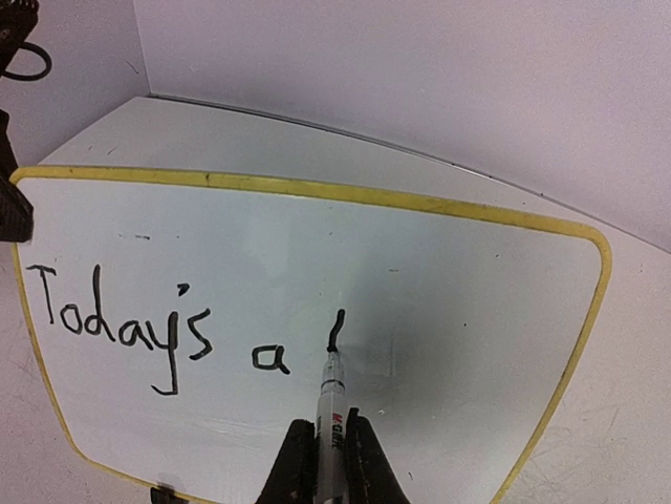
Between the white marker near (331, 403) and the fresh short vertical stroke near (336, 330), the object deeper in the scene is the fresh short vertical stroke.
The distance from the camera to the surface at (434, 219) is 5.0 inches.
The actual distance between the surface at (524, 469) and the white marker near (331, 403) is close to 9.5 inches.
The camera is separated from the surface at (27, 238) by 5.6 inches.
Of the two, the surface at (303, 155) and the surface at (436, 453), the one nearest the camera is the surface at (436, 453).
